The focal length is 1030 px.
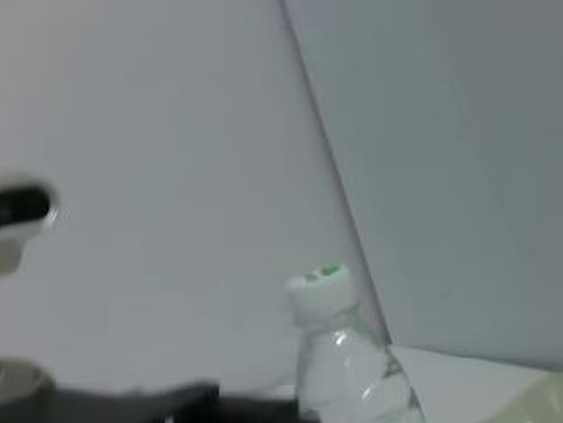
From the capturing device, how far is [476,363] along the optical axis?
0.861 meters

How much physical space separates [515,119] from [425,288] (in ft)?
0.752

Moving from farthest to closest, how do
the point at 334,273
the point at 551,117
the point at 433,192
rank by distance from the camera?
the point at 433,192
the point at 551,117
the point at 334,273

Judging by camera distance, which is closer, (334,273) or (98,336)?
(334,273)

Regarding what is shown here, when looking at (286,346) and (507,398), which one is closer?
(507,398)

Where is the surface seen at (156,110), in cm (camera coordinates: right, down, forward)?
(-11.1, -9.0, 93.0)

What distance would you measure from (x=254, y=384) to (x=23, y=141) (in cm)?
30.3

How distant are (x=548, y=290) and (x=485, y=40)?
0.625 feet

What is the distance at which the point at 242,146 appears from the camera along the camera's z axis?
0.961m

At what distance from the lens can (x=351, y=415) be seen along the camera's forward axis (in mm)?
476

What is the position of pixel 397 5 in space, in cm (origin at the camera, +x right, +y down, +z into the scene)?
(9.2, -16.2, 81.4)

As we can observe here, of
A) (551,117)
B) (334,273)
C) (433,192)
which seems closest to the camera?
(334,273)

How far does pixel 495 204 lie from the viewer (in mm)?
785

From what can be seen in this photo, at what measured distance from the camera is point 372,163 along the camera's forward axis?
0.923 meters

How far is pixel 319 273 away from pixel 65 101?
0.477 meters

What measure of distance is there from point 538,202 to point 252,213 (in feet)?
1.016

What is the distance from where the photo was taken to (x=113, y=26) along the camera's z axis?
3.009ft

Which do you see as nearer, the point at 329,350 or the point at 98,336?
the point at 329,350

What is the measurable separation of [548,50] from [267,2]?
0.355 m

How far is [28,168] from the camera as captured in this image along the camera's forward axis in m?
0.886

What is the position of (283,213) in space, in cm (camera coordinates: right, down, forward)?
(0.2, 0.2, 97.7)

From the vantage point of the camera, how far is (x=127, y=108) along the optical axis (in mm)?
920

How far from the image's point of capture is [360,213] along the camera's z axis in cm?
97.2
